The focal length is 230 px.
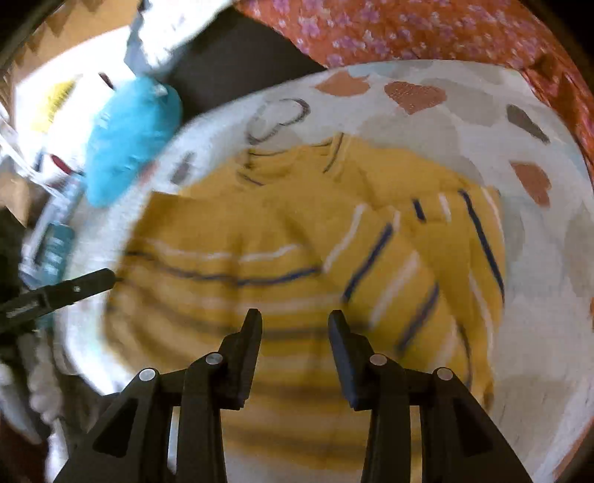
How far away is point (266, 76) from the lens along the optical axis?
35.6cm

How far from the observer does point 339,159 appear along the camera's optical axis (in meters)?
0.192

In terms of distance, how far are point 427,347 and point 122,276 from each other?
30.5cm

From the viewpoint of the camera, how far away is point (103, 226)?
451 millimetres

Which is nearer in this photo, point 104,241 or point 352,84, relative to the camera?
point 352,84

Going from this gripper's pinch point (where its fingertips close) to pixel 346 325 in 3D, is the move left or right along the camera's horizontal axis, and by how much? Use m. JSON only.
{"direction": "right", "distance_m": 0.023}

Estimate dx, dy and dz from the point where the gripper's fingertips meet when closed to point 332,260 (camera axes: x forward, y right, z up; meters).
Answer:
(0.011, 0.023, 0.034)

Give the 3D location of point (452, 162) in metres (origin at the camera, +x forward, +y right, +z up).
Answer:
(0.171, 0.157, 0.091)

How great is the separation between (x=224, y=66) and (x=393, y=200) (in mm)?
460

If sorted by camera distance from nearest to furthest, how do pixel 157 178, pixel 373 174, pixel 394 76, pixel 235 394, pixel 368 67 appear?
pixel 235 394 < pixel 373 174 < pixel 394 76 < pixel 368 67 < pixel 157 178

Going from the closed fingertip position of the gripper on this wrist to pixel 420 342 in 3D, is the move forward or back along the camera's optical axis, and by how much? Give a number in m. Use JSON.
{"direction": "back", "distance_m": 0.030}

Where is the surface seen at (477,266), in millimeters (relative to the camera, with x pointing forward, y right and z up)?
(114, 121, -7)

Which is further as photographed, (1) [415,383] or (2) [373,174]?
(2) [373,174]

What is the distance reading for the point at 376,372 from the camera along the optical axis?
7.0 centimetres

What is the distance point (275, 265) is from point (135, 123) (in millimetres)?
495

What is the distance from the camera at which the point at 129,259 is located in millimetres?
230

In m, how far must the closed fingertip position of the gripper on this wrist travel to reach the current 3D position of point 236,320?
0.046

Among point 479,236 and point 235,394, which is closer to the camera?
point 235,394

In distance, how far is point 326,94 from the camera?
0.948 ft

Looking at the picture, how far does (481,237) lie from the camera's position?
11.7 cm

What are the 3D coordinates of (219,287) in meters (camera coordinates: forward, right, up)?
(0.167, -0.056, -0.024)

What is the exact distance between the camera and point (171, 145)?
0.443m

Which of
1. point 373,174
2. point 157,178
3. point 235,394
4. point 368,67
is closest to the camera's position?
point 235,394

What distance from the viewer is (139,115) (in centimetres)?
34.9

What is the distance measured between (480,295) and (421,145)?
0.164m

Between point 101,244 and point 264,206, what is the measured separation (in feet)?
1.684
